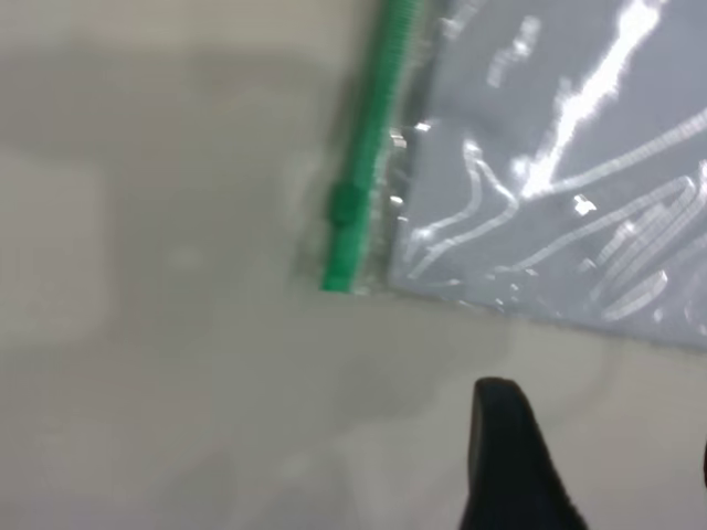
The surface at (623, 412) — depth? I need it in inches.
Answer: 10.5 inches.
The surface at (105, 177) — depth? I need it in inches.
Answer: 7.5 inches.
The surface at (386, 160) — depth? I need it in inches.
Answer: 8.3 inches.
The surface at (431, 275) — depth? I need it in inches.
Answer: 8.9 inches.
The surface at (17, 474) — depth? I need it in inches.
Answer: 8.1 inches.
The surface at (536, 329) — depth? I need it in inches.
Answer: 9.6 inches.
Find the depth of the surface at (64, 497). I need it in inches.
Answer: 8.3 inches.
